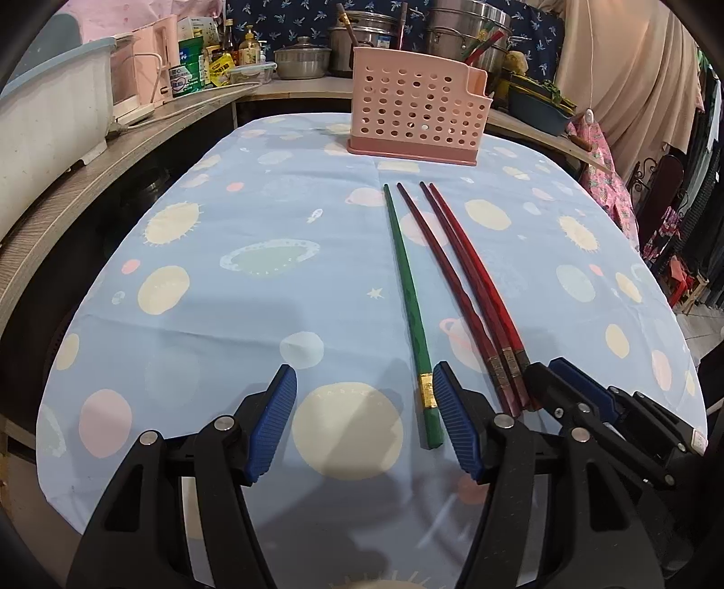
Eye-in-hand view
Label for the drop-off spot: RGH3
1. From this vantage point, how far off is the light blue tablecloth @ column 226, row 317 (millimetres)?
158 millimetres
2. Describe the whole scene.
A table with a light blue, spotted cover holds one green chopstick and three red ones. Behind it are metal pots, bottles and packets on a counter, with fabric and clothes hanging on the right.
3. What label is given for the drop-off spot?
The label is RGH3.
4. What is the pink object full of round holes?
It is a plastic basket used as a utensil holder.
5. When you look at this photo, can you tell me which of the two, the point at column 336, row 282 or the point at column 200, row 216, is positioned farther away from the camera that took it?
the point at column 200, row 216
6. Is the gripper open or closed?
The gripper is open, with a wide gap between its fingers.
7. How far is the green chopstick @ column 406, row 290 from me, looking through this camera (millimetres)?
182 millimetres
